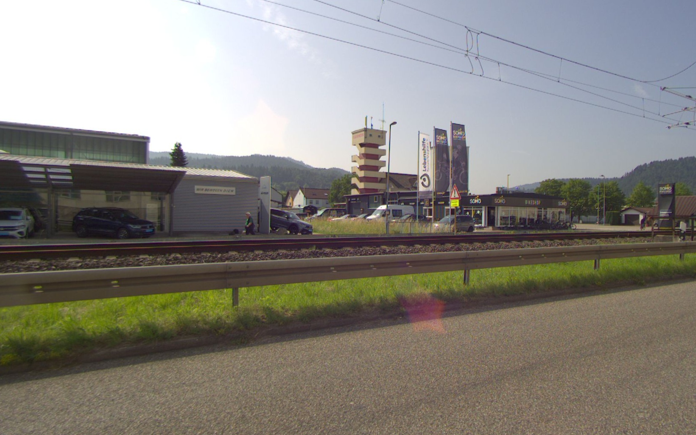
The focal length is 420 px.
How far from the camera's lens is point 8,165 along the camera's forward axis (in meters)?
20.9

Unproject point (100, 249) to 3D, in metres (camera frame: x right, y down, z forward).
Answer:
(-5.23, 0.65, 8.98)

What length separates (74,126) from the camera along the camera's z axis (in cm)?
3984

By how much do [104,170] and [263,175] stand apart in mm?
9425

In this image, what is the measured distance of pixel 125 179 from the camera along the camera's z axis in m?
24.8

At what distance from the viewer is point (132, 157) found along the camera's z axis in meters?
38.1

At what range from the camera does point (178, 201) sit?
28.2 metres

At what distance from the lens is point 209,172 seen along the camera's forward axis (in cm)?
2901

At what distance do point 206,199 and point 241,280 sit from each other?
25.4m

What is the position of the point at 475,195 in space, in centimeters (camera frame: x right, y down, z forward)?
(1555, -259, 5038)

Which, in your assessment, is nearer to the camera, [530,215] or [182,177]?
[182,177]

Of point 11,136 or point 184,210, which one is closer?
point 184,210

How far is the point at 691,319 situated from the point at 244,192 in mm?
27710

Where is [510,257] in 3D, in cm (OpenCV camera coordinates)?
(303, 71, 770)

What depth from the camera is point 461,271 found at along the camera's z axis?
27.2 feet

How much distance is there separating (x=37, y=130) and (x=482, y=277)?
39390mm

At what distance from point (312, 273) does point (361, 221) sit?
130 feet

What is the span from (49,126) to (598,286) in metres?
40.7

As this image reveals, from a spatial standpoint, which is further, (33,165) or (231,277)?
(33,165)

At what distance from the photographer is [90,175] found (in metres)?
23.8

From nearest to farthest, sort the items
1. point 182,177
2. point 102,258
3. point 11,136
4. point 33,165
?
point 102,258
point 33,165
point 182,177
point 11,136

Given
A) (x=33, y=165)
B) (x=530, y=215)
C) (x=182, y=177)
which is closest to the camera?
(x=33, y=165)

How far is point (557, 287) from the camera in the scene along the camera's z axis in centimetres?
747
